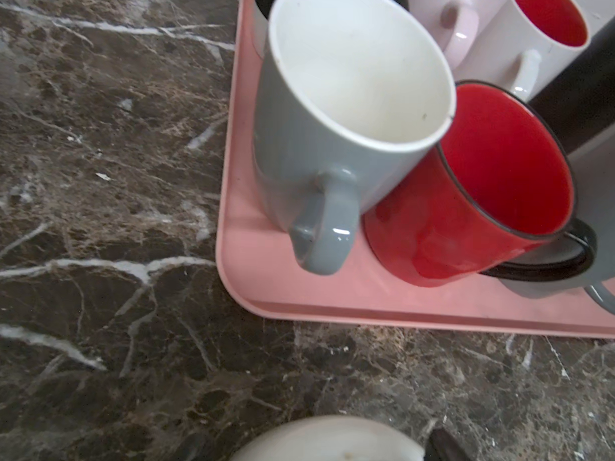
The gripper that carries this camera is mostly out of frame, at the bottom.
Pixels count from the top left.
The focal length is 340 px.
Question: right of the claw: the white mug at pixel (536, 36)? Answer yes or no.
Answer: yes

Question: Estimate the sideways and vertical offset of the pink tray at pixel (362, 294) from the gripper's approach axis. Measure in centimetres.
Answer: 2.9 cm to the right, then 2.7 cm down

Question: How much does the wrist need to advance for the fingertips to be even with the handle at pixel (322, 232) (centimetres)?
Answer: roughly 4.6 cm

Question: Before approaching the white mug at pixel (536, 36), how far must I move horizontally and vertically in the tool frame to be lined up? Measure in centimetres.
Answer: 15.4 cm to the right, then 11.3 cm up

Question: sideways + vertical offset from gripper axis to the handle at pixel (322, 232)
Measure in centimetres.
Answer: 0.2 cm to the right, then 4.4 cm up

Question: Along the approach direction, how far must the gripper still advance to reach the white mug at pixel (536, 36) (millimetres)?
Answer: roughly 214 mm

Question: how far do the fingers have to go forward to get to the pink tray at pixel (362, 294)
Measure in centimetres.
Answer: roughly 11.9 cm

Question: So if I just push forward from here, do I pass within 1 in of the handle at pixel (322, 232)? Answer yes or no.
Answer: no

